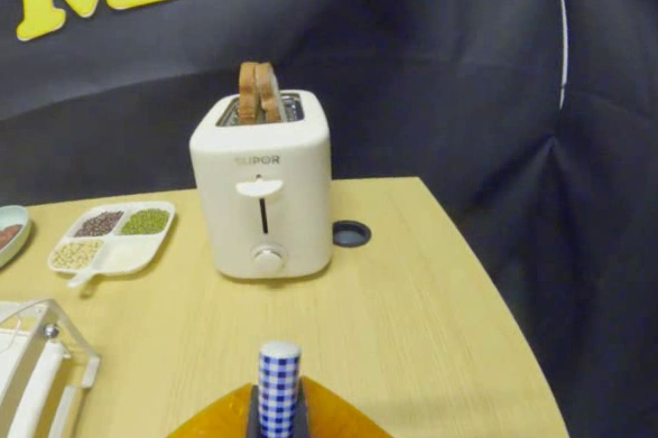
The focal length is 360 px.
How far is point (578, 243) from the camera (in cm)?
51.3
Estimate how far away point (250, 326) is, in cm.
31.4
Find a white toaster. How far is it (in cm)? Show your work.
Location: (260, 161)
Opposite edges: (198, 190), (330, 180)
Span in the image = √((330 − 198)² + (190 − 180)²) = 132 px
Physical span ≈ 10.9 cm
Depth = focal length × physical span / span in the image = 360 × 10.9 / 132 = 29.7 cm
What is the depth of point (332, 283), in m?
0.352
